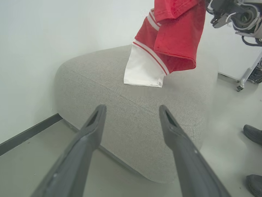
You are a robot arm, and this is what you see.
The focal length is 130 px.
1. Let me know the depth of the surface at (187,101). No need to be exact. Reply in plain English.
The distance between the lens and the surface at (187,101) is 15 inches.
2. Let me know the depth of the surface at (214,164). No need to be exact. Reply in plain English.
The distance between the lens and the surface at (214,164) is 24 inches.
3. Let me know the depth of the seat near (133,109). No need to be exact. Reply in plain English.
The distance between the lens and the seat near (133,109) is 15 inches.
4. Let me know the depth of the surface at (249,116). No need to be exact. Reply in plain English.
The distance between the lens and the surface at (249,116) is 41 inches.
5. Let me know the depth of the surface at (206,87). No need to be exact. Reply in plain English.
The distance between the lens and the surface at (206,87) is 19 inches.
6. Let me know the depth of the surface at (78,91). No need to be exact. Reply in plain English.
The distance between the lens and the surface at (78,91) is 17 inches.
